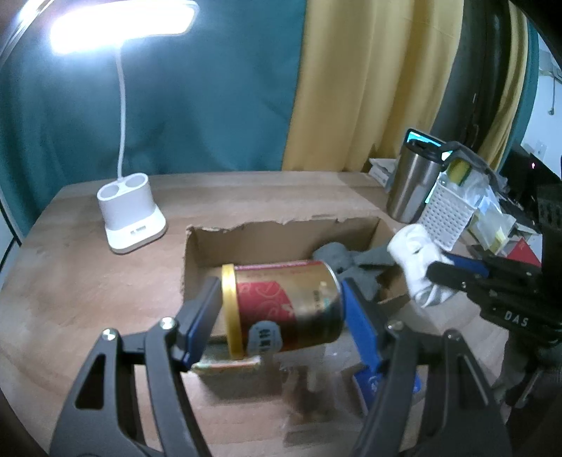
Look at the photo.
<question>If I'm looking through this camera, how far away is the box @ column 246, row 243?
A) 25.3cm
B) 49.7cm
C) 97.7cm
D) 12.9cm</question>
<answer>A)</answer>
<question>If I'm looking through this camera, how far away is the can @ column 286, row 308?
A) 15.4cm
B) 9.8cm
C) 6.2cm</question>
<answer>B)</answer>
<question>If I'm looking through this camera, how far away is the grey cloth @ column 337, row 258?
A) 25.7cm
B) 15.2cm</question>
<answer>A)</answer>
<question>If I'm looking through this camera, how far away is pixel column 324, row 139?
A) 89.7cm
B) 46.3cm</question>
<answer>B)</answer>
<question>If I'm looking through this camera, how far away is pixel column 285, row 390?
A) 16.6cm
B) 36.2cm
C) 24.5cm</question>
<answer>A)</answer>
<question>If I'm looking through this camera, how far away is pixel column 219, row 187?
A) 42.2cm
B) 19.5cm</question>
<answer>A)</answer>
